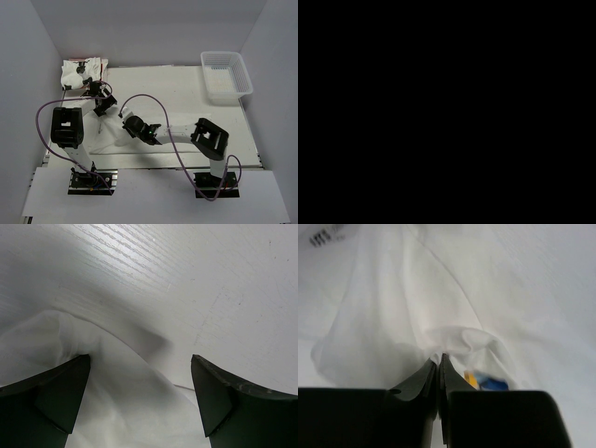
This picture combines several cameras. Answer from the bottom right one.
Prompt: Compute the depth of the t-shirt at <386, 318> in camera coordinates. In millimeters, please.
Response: 192 millimeters

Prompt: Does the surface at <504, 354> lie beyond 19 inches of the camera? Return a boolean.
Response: False

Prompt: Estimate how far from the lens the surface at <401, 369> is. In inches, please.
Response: 7.5 inches

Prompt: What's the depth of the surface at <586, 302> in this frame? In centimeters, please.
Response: 21.8 centimeters

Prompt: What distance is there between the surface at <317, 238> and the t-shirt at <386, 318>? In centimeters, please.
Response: 11.4 centimeters

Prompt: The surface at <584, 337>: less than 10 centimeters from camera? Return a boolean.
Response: False

